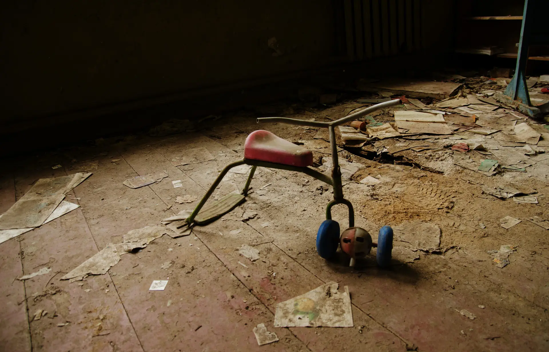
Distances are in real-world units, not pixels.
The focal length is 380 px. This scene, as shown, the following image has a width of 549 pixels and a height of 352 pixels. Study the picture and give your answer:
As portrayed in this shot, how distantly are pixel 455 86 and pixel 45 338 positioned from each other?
4930 millimetres

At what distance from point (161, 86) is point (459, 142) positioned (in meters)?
3.08

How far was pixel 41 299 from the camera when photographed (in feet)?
5.68

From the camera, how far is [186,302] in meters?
1.65

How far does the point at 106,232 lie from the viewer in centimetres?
224

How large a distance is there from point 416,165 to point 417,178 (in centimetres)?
25

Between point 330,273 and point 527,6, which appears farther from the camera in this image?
point 527,6

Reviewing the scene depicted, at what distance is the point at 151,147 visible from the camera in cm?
358

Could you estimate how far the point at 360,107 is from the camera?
14.1ft

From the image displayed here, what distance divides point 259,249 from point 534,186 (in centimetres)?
184

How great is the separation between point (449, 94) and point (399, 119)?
1.20 meters

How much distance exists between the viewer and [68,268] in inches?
76.4

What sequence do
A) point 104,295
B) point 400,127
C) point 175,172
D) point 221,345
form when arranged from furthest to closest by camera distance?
point 400,127
point 175,172
point 104,295
point 221,345

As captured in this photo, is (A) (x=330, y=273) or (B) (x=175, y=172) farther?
(B) (x=175, y=172)

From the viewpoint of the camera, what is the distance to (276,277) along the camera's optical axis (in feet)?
5.79

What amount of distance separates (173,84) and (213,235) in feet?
8.71

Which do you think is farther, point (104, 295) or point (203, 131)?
point (203, 131)

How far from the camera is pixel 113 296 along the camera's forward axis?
172 cm

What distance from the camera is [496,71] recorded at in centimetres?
551

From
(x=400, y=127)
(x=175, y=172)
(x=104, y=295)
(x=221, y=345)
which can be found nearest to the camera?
(x=221, y=345)

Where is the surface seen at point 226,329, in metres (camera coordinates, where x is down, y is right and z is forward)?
(0.61, -0.19, 1.50)

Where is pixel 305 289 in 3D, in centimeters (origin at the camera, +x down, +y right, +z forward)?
(50, 14, 168)

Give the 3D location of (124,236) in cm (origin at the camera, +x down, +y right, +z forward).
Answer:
(35, -87, 219)
